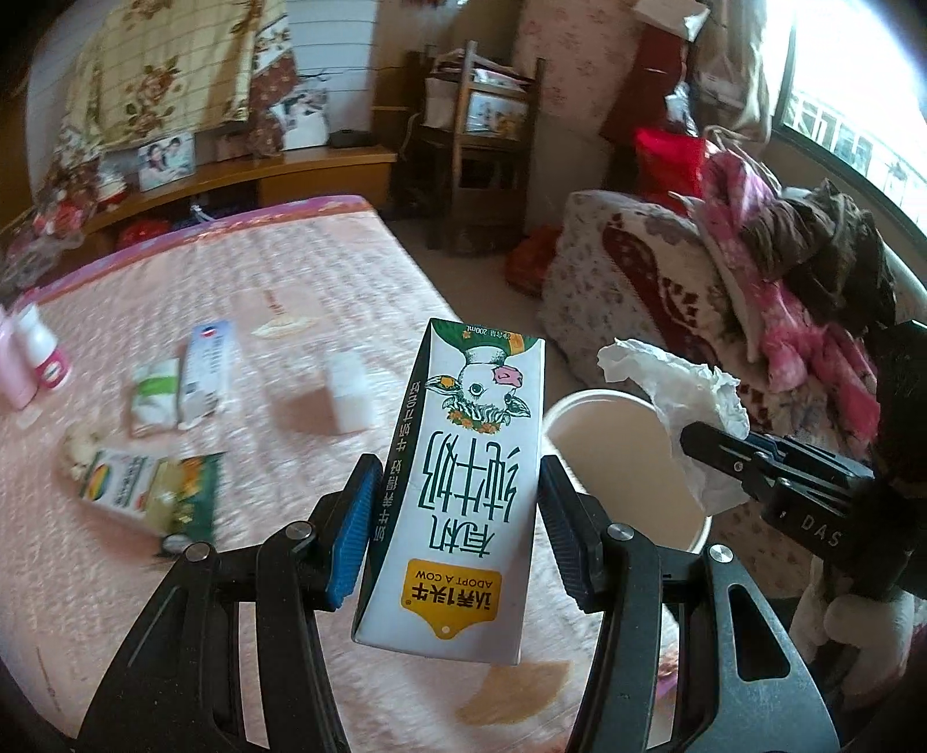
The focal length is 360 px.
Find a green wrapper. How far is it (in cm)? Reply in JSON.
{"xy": [189, 499], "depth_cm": 17.9}
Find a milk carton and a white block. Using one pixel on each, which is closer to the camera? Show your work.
Milk carton: at (464, 481), depth ~ 10.0 cm
White block: at (351, 394), depth ~ 24.0 cm
Comparison: 10.0 < 24.0
Closer to the camera: milk carton
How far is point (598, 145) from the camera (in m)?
1.249
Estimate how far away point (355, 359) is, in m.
0.266
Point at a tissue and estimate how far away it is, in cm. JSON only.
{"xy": [684, 388], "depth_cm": 14.3}
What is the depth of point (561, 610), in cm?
18.9
